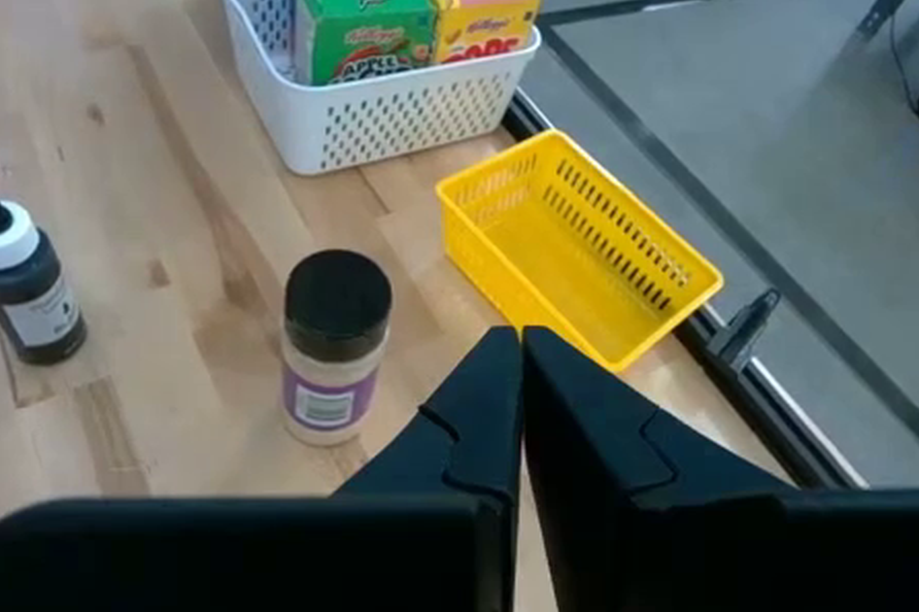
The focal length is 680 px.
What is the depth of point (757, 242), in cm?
176.6
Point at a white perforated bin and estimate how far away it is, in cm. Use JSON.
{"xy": [353, 124], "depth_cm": 42.5}
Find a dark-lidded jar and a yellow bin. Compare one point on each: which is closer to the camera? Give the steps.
Dark-lidded jar: pixel (338, 289), depth ≈ 28.1 cm
Yellow bin: pixel (586, 270), depth ≈ 45.5 cm
Depths: 28.1 < 45.5
Answer: dark-lidded jar
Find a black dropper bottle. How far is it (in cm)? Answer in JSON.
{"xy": [9, 254], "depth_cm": 27.9}
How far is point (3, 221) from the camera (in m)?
0.28
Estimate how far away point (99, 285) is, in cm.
37.8
